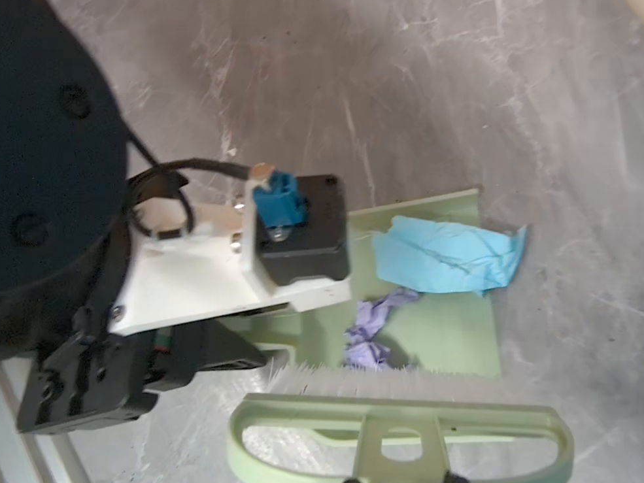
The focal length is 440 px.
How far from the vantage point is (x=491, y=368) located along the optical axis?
227 millimetres

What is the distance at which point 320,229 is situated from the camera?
0.16 meters

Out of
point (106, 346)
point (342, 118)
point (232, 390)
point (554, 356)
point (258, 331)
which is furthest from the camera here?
point (342, 118)

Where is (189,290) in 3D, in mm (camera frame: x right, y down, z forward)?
(-48, 18, 183)

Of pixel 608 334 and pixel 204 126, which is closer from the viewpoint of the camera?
pixel 608 334

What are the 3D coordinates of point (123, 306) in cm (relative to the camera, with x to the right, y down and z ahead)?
(-7.2, 2.3, 18.5)

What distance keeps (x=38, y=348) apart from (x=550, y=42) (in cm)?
31.0

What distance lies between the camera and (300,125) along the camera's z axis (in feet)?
1.08

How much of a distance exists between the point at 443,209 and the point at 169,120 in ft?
0.77

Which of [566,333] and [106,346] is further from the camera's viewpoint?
[566,333]

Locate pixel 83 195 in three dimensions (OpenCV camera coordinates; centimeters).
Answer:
(-5.0, -0.9, 10.7)

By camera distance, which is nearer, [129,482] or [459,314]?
[459,314]

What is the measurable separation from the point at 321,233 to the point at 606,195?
0.577 ft

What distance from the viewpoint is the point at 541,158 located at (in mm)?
249

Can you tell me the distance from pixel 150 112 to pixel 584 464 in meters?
0.38

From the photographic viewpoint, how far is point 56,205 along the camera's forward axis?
104mm

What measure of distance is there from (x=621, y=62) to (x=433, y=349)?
0.667 feet

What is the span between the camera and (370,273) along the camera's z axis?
0.892 feet

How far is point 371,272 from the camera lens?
10.69 inches

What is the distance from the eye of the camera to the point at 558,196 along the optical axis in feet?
0.78

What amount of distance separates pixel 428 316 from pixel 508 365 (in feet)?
0.17

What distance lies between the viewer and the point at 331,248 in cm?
15.8

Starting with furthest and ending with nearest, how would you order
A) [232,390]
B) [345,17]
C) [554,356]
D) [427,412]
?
[345,17], [232,390], [554,356], [427,412]
